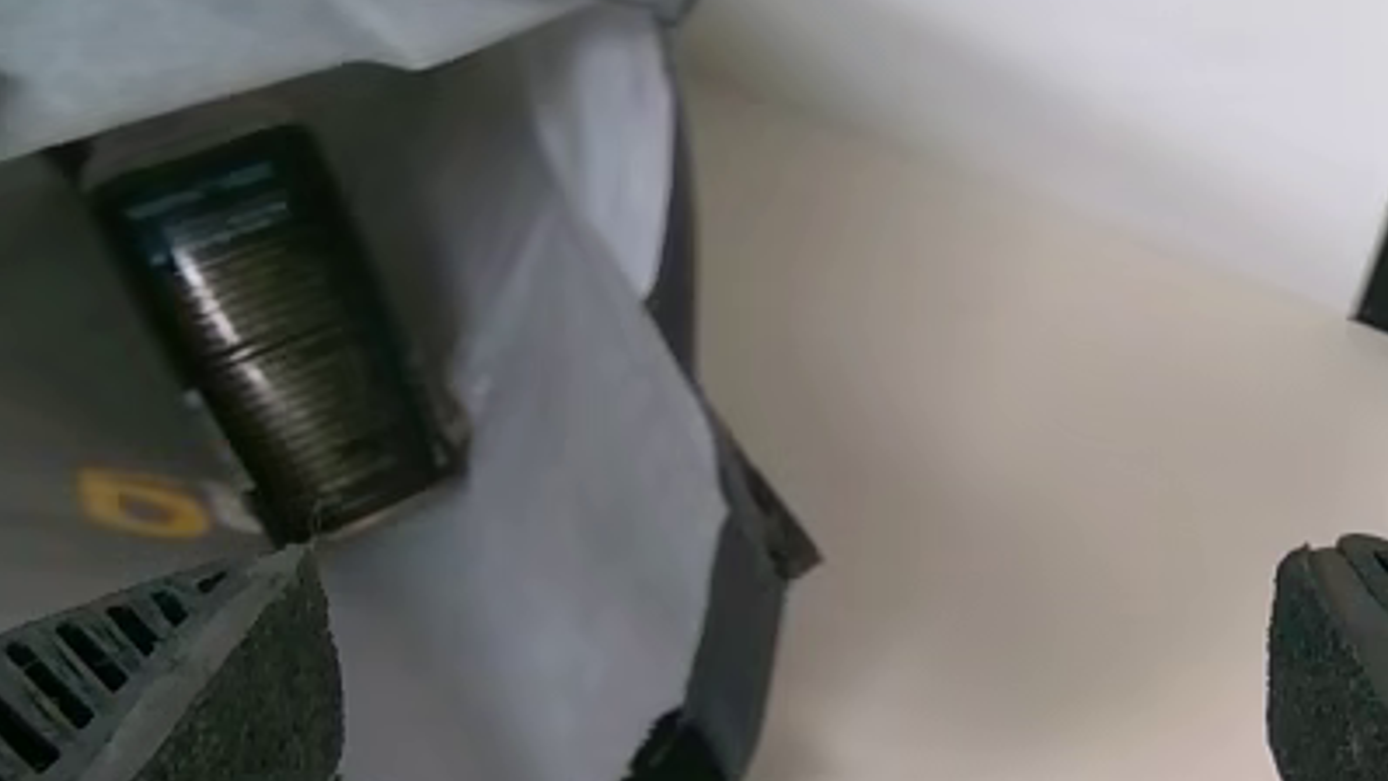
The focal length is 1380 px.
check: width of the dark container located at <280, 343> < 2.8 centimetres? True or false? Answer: False.
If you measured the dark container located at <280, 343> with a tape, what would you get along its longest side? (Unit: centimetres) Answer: 11.5 centimetres.
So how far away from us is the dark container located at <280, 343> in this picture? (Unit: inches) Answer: 15.5 inches.
